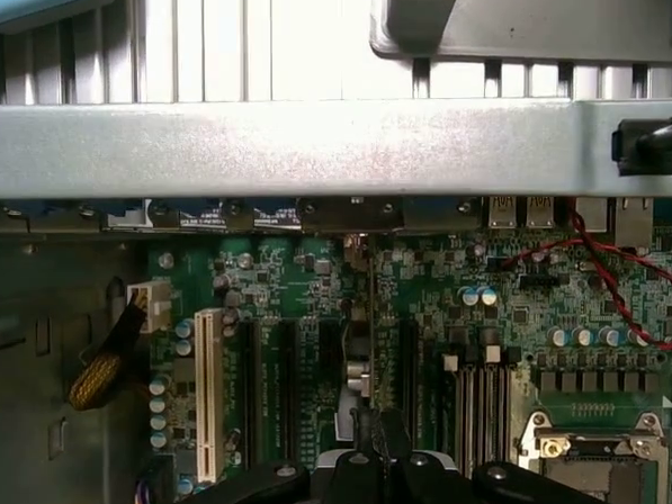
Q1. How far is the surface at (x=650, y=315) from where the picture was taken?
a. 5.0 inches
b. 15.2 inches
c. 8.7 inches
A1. c.

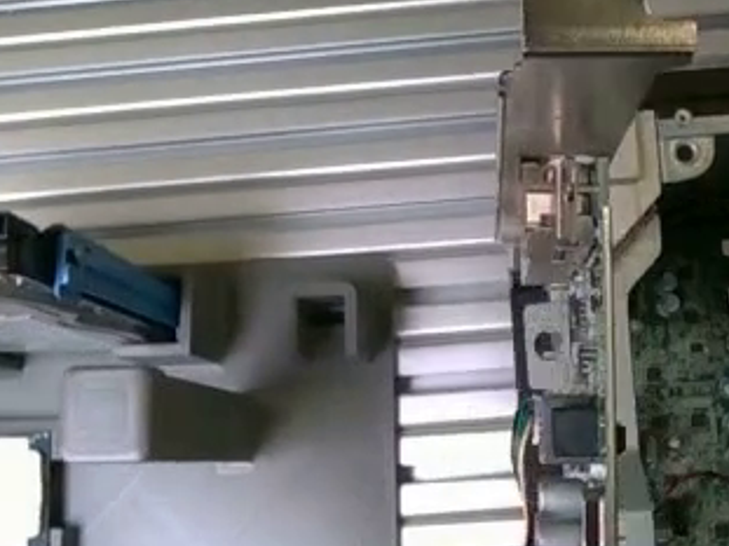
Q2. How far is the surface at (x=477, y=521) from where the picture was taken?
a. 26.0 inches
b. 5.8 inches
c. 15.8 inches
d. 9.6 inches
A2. c.

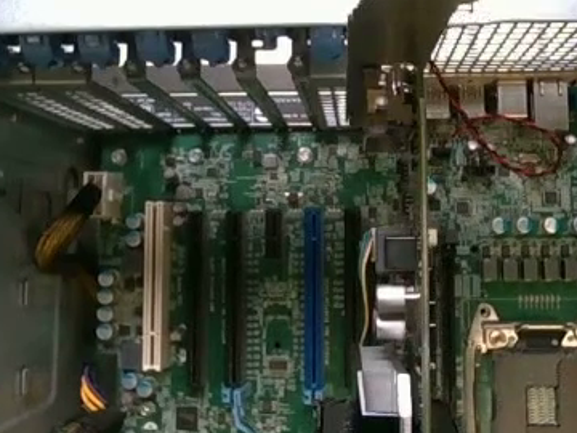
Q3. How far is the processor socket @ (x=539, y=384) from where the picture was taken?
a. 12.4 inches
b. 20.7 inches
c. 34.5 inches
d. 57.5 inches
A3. a.

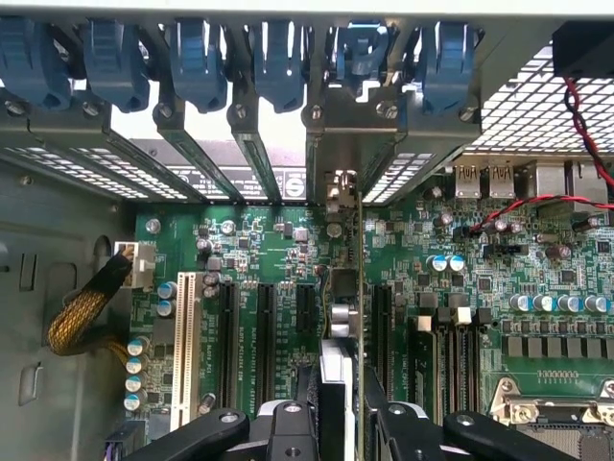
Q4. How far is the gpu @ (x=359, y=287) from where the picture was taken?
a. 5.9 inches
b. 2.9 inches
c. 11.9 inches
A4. a.

